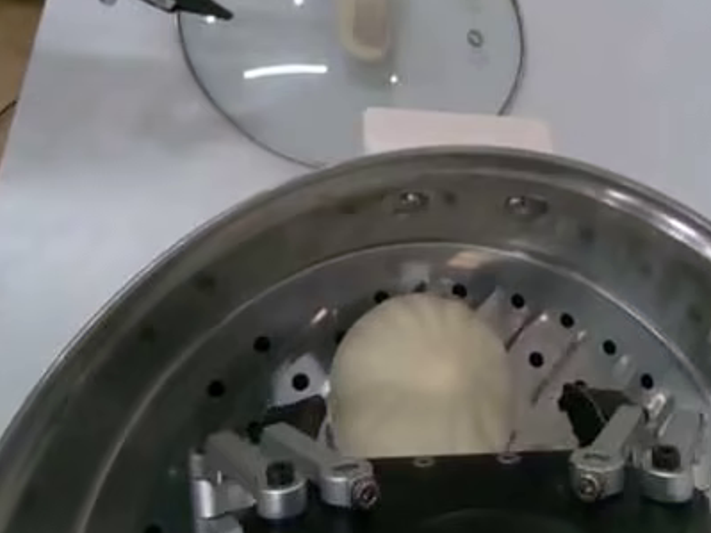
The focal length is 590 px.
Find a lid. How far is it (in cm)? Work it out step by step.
Position in the image: (286, 79)
Edge pixels: (184, 47), (523, 47)
Apparent size = 523 - 184 = 339 px
Actual size ~ 27.2 cm
Depth = focal length * actual size / apparent size = 590 * 27.2 / 339 = 47.3 cm
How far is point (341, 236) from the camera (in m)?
0.237
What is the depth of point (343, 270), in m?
0.251
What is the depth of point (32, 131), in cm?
41.0
